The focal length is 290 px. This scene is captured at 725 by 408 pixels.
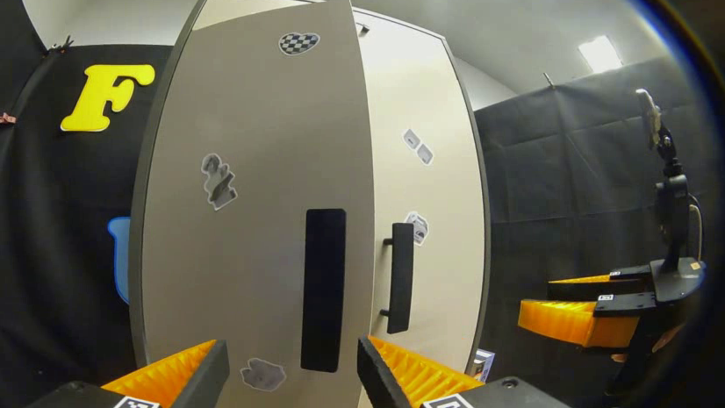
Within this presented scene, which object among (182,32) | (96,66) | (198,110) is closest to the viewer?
(198,110)

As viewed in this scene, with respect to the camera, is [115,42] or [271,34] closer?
[271,34]

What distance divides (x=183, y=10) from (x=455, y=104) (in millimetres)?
1299

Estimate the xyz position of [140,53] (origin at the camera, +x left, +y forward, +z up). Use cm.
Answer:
(76.4, 65.2, 66.8)

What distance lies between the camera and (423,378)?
0.096 metres

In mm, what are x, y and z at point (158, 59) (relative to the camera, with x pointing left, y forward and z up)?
(695, 694, 627)

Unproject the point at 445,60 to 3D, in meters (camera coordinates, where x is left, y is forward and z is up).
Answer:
(-0.204, 0.531, 0.352)

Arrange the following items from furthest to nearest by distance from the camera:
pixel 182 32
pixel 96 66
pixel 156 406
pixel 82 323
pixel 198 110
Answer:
1. pixel 96 66
2. pixel 82 323
3. pixel 182 32
4. pixel 198 110
5. pixel 156 406

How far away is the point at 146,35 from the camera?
2.255ft

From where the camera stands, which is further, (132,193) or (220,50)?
(132,193)

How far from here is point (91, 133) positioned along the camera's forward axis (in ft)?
1.726

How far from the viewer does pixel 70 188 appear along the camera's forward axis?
0.471 m

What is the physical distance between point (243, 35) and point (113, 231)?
694 millimetres

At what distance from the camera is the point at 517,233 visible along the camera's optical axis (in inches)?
43.10

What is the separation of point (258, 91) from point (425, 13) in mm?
2005

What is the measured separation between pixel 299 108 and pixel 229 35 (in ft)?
0.652

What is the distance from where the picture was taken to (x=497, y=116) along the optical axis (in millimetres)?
1203

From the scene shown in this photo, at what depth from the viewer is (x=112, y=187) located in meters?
0.564

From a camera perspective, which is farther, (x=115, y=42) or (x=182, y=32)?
(x=115, y=42)

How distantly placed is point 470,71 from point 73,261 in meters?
2.813

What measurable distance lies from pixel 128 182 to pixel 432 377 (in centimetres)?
87.1

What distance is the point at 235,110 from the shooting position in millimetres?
272

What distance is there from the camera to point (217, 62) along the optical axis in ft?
0.948
